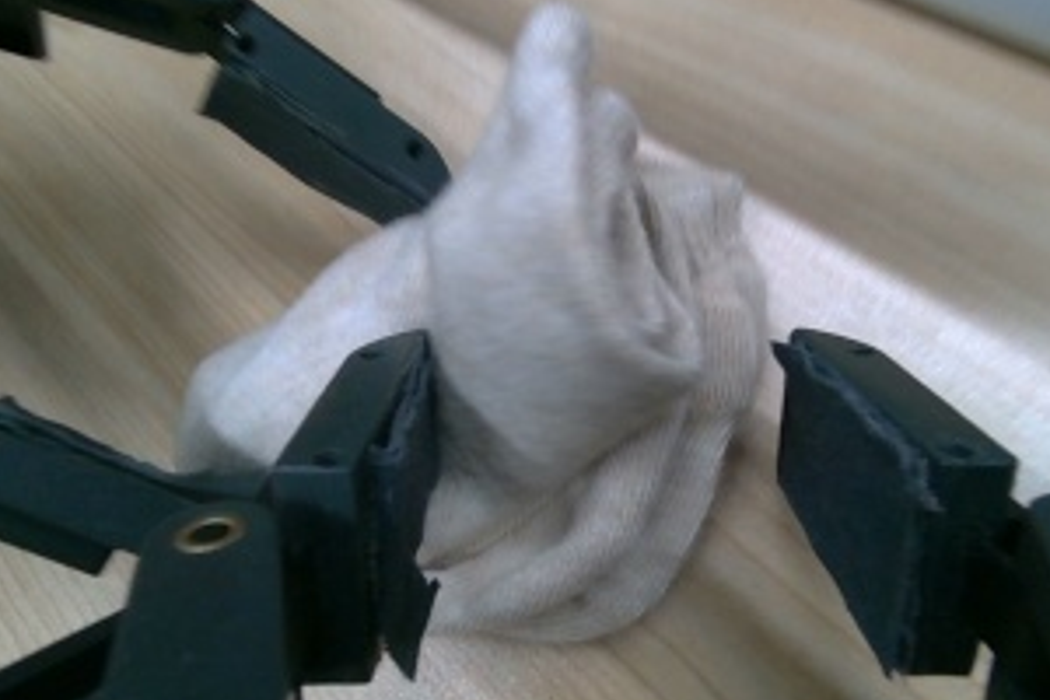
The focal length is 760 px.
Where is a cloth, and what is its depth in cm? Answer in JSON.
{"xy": [575, 274], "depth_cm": 7.9}
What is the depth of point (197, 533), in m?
0.061
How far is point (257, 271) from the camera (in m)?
0.149
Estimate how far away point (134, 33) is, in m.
0.107
